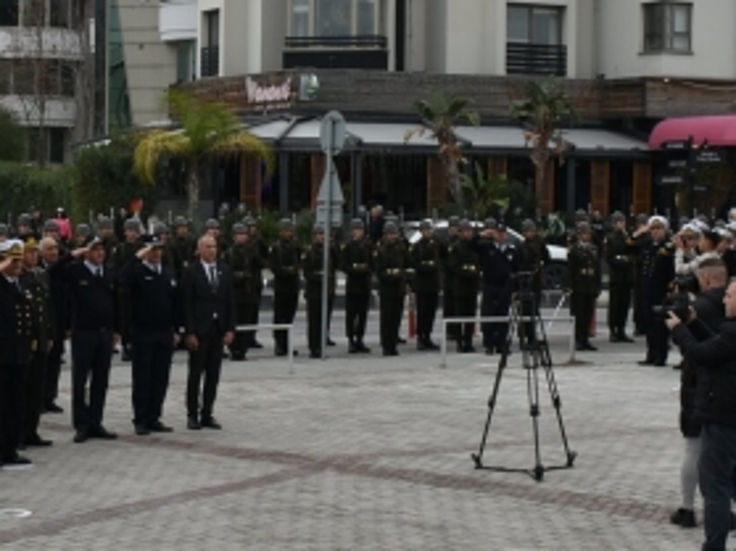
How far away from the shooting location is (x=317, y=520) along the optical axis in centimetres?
1276

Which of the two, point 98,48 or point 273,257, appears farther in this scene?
point 98,48

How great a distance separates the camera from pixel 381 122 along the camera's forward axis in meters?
49.9

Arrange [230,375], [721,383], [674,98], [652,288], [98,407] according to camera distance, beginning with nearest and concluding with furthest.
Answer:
[721,383], [98,407], [230,375], [652,288], [674,98]

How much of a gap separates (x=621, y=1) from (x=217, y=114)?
1489 centimetres

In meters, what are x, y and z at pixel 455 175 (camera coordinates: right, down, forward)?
(2.06, -2.39, 43.99)

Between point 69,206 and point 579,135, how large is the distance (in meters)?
14.2

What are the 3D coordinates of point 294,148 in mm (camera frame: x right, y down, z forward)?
(-1876, -3210, 46675)

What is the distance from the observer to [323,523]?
1266cm

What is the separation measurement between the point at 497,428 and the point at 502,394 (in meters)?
3.03

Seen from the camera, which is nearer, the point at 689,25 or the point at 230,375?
the point at 230,375

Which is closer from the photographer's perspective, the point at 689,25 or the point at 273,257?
the point at 273,257

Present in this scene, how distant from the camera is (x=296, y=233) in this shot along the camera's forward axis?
102 ft

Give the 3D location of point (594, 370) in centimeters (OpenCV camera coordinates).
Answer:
(288, 120, 2381)

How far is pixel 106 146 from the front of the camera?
46844 millimetres

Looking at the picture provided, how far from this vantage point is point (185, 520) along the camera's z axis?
12.7 meters

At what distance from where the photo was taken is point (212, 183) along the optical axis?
161 feet

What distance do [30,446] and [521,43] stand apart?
37.8 meters

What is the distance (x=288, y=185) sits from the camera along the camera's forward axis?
162ft

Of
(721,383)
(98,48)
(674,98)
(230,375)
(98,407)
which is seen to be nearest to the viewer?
(721,383)

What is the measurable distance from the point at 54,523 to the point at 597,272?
1616cm

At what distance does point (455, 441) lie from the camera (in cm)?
1677

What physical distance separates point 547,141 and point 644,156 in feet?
18.5
